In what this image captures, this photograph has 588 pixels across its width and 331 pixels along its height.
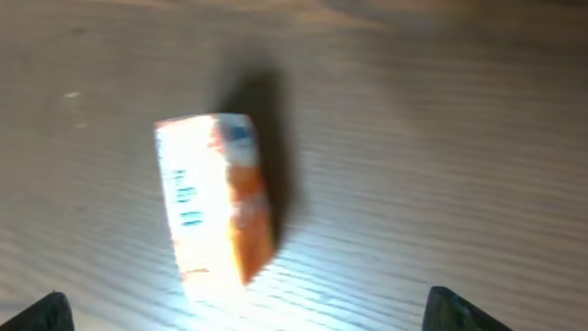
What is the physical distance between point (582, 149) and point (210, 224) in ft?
0.506

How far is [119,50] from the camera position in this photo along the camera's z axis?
0.241 meters

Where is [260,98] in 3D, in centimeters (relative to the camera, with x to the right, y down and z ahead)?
(-1.7, -3.3, 22.8)

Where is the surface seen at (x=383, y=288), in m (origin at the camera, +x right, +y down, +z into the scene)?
(0.041, 0.057, 0.223)

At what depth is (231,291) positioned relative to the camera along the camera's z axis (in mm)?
184

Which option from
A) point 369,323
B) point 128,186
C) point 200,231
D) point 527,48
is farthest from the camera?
point 128,186

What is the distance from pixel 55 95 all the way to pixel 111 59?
1.64 inches

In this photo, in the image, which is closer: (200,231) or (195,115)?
(200,231)

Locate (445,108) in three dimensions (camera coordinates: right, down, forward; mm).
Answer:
(65, -25, 212)

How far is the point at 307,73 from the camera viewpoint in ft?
0.731

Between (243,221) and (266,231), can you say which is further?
(266,231)

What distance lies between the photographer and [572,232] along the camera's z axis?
8.12 inches

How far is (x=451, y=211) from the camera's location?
21.5 cm

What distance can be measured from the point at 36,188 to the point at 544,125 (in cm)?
26.1

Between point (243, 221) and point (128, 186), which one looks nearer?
point (243, 221)

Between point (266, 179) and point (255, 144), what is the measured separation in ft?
0.061

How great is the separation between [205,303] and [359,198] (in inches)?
3.83

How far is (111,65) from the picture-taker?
24.3 centimetres

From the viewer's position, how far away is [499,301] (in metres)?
0.214

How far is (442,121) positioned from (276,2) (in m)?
0.095

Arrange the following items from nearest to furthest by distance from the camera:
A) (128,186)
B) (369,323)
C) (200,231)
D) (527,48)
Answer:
(200,231), (527,48), (369,323), (128,186)

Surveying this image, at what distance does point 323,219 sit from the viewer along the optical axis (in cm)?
22.6

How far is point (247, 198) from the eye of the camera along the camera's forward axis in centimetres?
19.6
